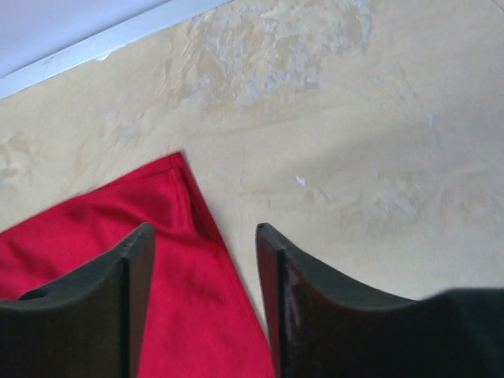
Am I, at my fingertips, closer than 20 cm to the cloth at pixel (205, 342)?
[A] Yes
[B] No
[A]

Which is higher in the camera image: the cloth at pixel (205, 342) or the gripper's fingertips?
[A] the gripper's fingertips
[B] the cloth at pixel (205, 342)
[A]

